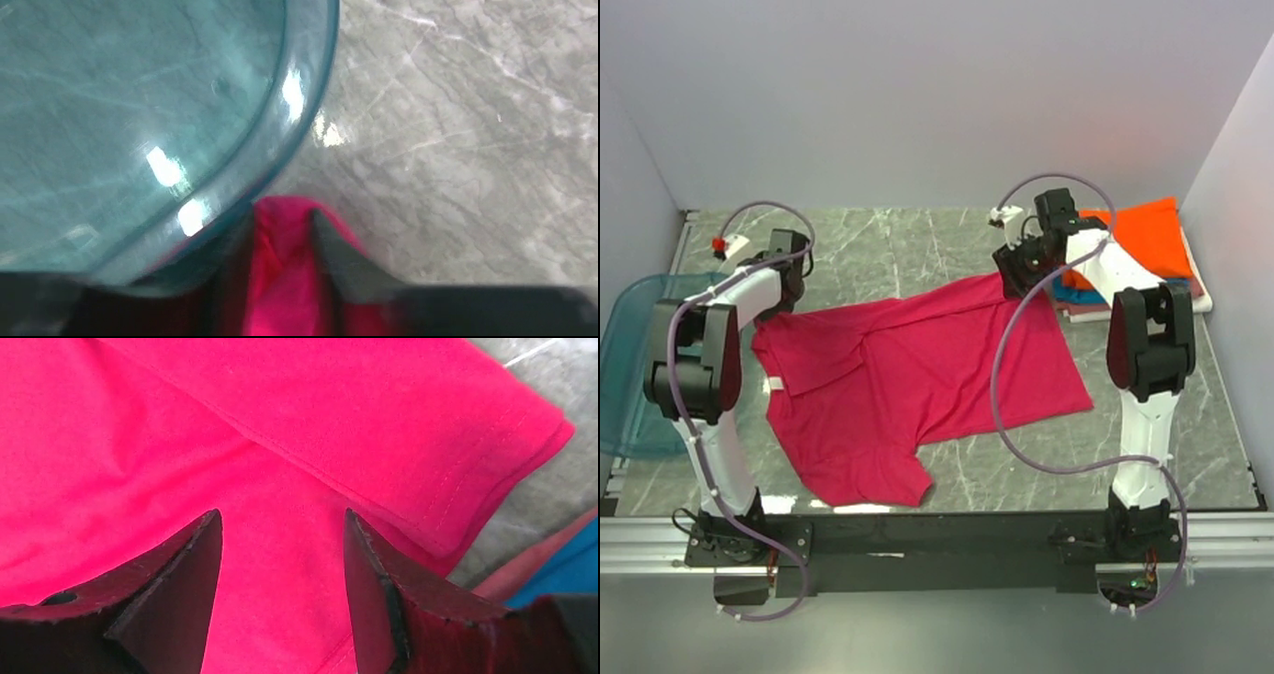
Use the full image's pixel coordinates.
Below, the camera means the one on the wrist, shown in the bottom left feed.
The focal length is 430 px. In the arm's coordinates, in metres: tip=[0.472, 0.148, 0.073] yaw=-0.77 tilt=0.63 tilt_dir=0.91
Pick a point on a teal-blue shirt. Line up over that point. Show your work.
Teal-blue shirt: at (594, 557)
Going straight down, the gripper lands at: (294, 483)
Gap right in the picture ≈ 0.114 m
Gap up in the picture ≈ -0.015 m
Picture right, in the arm's axes = (cos(yaw), sin(yaw)) = (cos(-0.77), sin(-0.77)) = (0.718, -0.696)
Picture up, in the arm's axes = (-sin(yaw), cos(yaw)) = (0.696, 0.718)
Move = gap right × picture right + gap up × picture up = 0.114 × (0.718, -0.696) + (-0.015) × (0.696, 0.718) = (0.071, -0.090) m
New position = tip + move = (0.472, 0.148) + (0.071, -0.090) = (0.543, 0.058) m
Distance to move = √(0.071² + (-0.090)²) = 0.115 m
Lined up before the move (within 0.02 m)? 0.115 ≥ 0.02, so no
